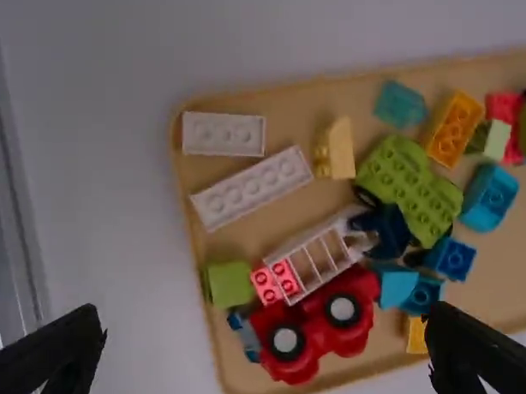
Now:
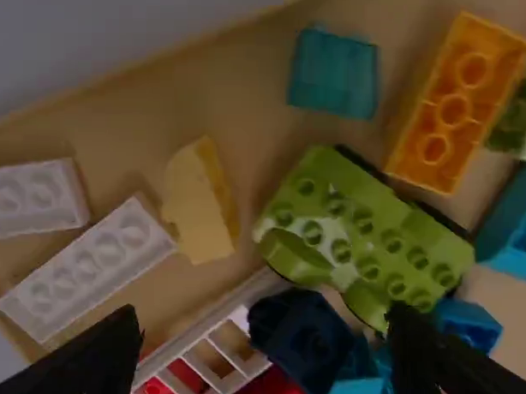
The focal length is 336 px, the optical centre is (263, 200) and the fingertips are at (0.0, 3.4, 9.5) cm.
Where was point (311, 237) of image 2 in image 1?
[387, 180]
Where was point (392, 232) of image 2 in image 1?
[425, 186]
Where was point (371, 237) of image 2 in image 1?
[415, 187]
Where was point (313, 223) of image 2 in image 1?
[389, 173]
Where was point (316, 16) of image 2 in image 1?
[396, 80]
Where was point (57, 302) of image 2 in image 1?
[228, 205]
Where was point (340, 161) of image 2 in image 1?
[405, 144]
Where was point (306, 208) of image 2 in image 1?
[386, 165]
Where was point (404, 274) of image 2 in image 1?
[429, 211]
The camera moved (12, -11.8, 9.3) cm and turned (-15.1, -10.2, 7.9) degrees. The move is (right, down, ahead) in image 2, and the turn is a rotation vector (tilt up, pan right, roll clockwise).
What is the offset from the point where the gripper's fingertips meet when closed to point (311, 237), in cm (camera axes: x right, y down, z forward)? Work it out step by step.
In image 1: (387, 180)
Lens distortion: small
Without the rotation = (387, 180) rotated by (15.1, 10.2, -7.9) degrees = (460, 57)
Parallax in y = 57 - 237 = -180 px
Pixels from centre = 57 - 200 = -143 px
Depth = (focal length * move down - pixels from centre * move ahead) / parallax = (336 * (-11.8) - (-143) * 9.3) / (-180) = (-3964.8 - (-1329.9)) / (-180) = -2634.9 / (-180) = 14.6 cm
Right of the camera = (x - centre x) * depth / focal length = (311 - 263) * 14.6 / 336 = 2.1 cm
Down from the camera = (y - centre y) * depth / focal length = (237 - 200) * 14.6 / 336 = 1.6 cm
Offset = (right, down, depth) - fingertips = (2.1, 1.6, 14.6) - (0.0, 3.4, 9.5) = (2.1, -1.8, 5.1) cm
Would the fingertips close on that exact spot? no
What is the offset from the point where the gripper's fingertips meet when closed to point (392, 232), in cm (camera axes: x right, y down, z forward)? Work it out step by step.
In image 1: (425, 186)
Lens distortion: small
Without the rotation = (425, 186) rotated by (15.1, 10.2, -7.9) degrees = (509, 55)
Parallax in y = 55 - 232 = -177 px
Pixels from centre = 55 - 200 = -145 px
Depth = (focal length * move down - pixels from centre * move ahead) / parallax = (336 * (-11.8) - (-145) * 9.3) / (-177) = (-3964.8 - (-1348.5)) / (-177) = -2616.3 / (-177) = 14.8 cm
Right of the camera = (x - centre x) * depth / focal length = (392 - 263) * 14.8 / 336 = 5.7 cm
Down from the camera = (y - centre y) * depth / focal length = (232 - 200) * 14.8 / 336 = 1.4 cm
Offset = (right, down, depth) - fingertips = (5.7, 1.4, 14.8) - (0.0, 3.4, 9.5) = (5.7, -2.0, 5.3) cm
Would the fingertips close on that exact spot? no
